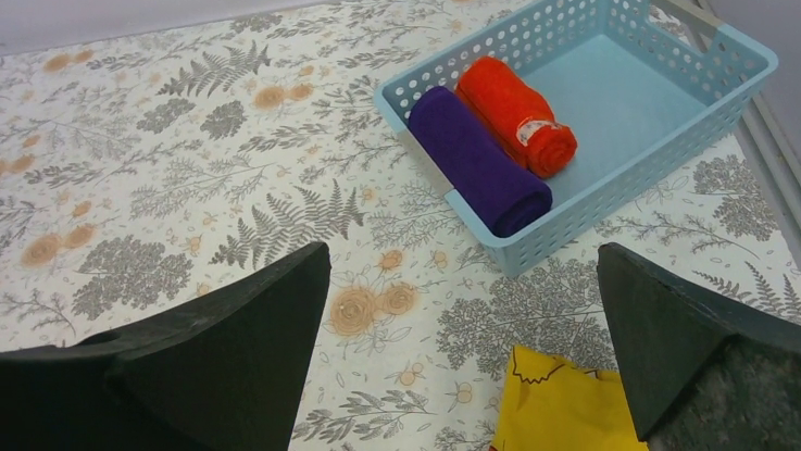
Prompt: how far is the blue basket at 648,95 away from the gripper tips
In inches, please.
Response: I estimate 16.1in.

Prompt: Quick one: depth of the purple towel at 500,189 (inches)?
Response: Depth: 14.6in.

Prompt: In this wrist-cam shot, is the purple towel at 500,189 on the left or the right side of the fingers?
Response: Looks like right.

